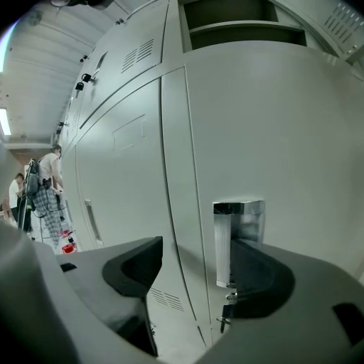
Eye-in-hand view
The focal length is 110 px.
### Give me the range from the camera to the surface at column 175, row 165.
About 10.1 cm from the camera.

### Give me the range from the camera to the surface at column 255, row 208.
About 7.6 cm from the camera.

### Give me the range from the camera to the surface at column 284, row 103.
About 5.3 cm from the camera.

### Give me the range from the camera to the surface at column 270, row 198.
About 6.6 cm from the camera.

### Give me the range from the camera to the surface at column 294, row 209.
About 5.6 cm from the camera.

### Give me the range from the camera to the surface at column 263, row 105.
About 6.2 cm from the camera.

